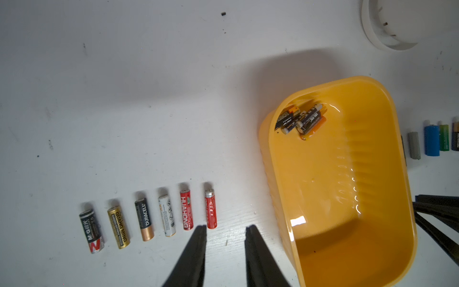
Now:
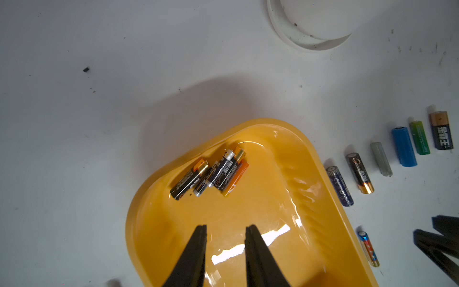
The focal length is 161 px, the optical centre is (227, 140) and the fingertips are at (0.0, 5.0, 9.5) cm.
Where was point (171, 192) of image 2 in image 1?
[276, 122]
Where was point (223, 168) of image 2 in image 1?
[311, 116]
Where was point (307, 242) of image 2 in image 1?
[352, 193]
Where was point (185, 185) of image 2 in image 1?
[282, 121]
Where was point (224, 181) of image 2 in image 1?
[309, 126]
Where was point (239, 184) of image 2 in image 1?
[316, 133]
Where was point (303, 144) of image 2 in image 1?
[388, 102]
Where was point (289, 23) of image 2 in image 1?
[377, 23]
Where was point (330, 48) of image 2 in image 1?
[400, 50]
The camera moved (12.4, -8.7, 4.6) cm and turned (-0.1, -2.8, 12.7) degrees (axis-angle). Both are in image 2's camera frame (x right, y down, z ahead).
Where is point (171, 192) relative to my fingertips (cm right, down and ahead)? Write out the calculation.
Same point in image 1: (276, 122)
Lens distortion: small
Without the rotation = (276, 122) rotated by (0.1, 2.8, -12.7) degrees = (279, 110)
Parallax in x = 279 − 171 = 108 px
Pixels from centre = 279 − 227 = 52 px
Depth = (focal length × move right − pixels from centre × move ahead) ÷ parallax = (161 × 12.4 − 52 × 4.6) ÷ 108 = (1996.4 − 239.2) ÷ 108 = 1757.2 ÷ 108 = 16.3 cm
Right of the camera ≈ -5.7 cm
Down from the camera ≈ 4.9 cm
Offset = (right, down, depth) − fingertips = (-5.7, 4.9, 16.3) − (0.0, 5.0, 9.5) = (-5.7, -0.1, 6.8) cm
If I closed now, would that point be between the fingertips? no
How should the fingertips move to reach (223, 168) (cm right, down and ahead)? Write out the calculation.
Same point in image 1: (311, 116)
Lens distortion: small
Without the rotation = (311, 116) rotated by (0.1, 2.8, -12.7) degrees = (314, 96)
Parallax in x = 314 − 223 = 91 px
Pixels from centre = 314 − 227 = 87 px
Depth = (focal length × move right − pixels from centre × move ahead) ÷ parallax = (161 × 12.4 − 87 × 4.6) ÷ 91 = (1996.4 − 400.2) ÷ 91 = 1596.2 ÷ 91 = 17.5 cm
Right of the camera ≈ -0.4 cm
Down from the camera ≈ 2.8 cm
Offset = (right, down, depth) − fingertips = (-0.4, 2.8, 17.5) − (0.0, 5.0, 9.5) = (-0.4, -2.2, 8.0) cm
If I closed now, would that point be between the fingertips? no
